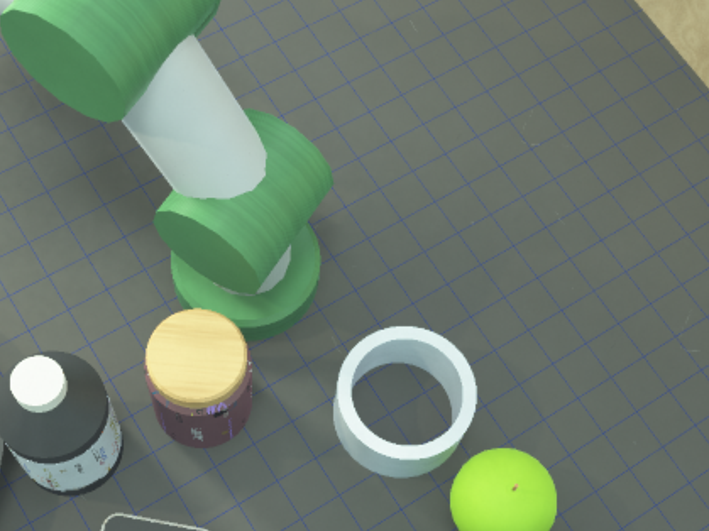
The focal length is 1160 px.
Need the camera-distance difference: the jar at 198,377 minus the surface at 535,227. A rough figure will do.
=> Around -18 cm, I think.
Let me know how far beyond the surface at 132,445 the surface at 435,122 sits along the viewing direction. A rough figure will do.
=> Approximately 13 cm.
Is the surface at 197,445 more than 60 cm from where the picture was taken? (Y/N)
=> Y
